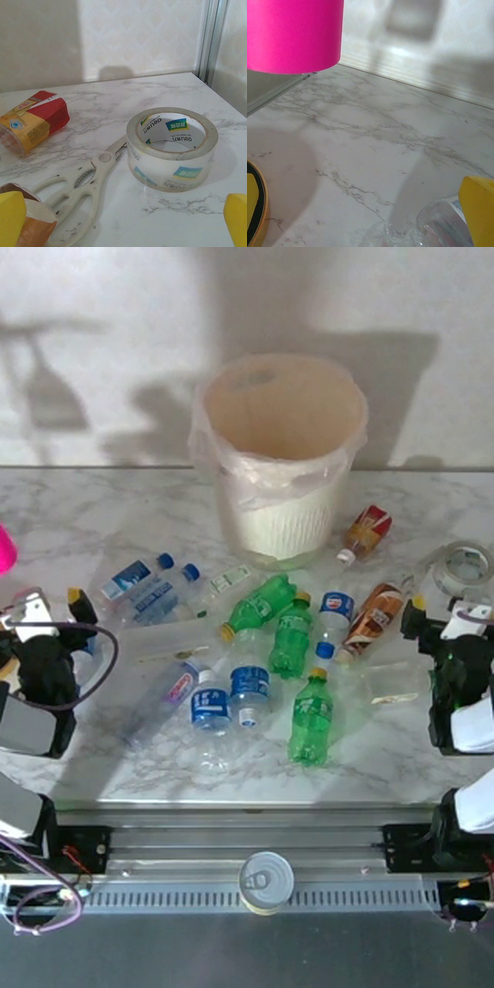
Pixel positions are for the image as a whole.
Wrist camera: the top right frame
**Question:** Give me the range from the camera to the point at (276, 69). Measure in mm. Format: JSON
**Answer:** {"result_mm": 116}

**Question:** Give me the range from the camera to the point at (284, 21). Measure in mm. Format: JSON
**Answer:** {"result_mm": 106}

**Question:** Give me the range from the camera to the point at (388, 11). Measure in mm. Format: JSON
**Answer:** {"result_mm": 429}

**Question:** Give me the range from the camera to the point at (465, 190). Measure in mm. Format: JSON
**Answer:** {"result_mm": 93}

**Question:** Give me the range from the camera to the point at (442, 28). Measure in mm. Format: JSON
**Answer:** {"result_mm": 416}

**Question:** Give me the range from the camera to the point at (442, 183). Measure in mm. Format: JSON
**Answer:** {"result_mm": 262}

